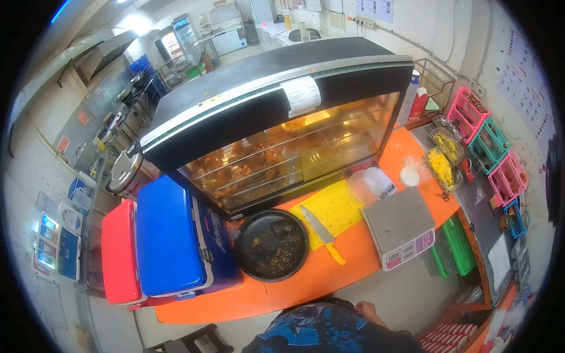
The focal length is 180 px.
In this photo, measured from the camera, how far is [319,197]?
91.2 centimetres

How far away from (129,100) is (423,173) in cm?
428.2

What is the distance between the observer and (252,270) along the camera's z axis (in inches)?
30.14

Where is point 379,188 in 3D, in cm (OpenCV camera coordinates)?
(51.2, 5.9, 86.1)

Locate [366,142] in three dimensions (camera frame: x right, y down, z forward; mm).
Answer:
(437, -179, 869)

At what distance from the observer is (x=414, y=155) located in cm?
89.7

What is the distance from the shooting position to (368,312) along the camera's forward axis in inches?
20.38

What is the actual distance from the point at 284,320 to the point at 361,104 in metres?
0.768

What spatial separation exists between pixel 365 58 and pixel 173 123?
22.03 inches

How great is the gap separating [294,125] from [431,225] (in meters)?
0.780

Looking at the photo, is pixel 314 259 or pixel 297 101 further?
pixel 314 259

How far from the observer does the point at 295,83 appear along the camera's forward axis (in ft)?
1.292

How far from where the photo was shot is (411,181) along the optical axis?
2.729ft

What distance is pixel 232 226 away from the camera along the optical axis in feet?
2.851

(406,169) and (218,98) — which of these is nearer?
(218,98)

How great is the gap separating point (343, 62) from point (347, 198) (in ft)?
2.189

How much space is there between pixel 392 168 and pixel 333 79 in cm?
59.6

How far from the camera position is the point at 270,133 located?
709mm

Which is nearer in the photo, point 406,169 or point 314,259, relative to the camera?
point 314,259

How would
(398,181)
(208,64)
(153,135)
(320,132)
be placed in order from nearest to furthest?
(153,135), (320,132), (398,181), (208,64)

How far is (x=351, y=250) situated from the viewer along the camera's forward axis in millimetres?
753

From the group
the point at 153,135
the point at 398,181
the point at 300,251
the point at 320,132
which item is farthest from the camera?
the point at 398,181

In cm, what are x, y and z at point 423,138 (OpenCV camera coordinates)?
(97.9, -26.8, 96.3)
